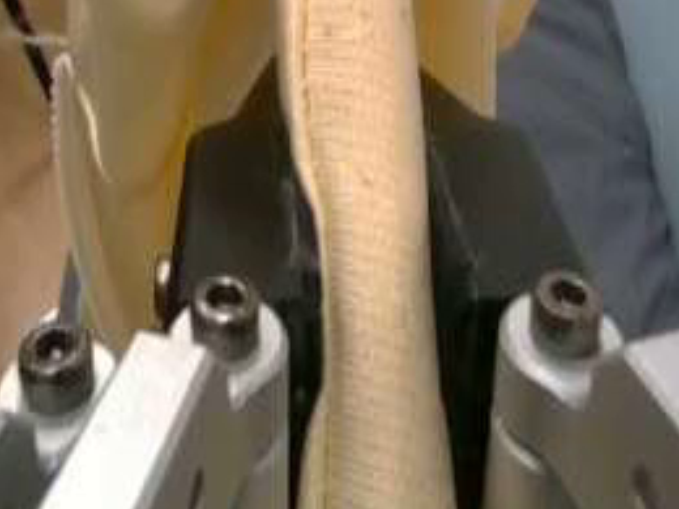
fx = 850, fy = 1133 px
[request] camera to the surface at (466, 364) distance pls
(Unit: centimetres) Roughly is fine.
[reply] 10cm
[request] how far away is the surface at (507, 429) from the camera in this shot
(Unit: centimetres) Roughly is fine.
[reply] 10cm
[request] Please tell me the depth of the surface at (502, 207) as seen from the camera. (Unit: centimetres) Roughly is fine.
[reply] 11cm
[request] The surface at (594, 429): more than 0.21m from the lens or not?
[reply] no
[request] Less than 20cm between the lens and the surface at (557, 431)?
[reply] yes
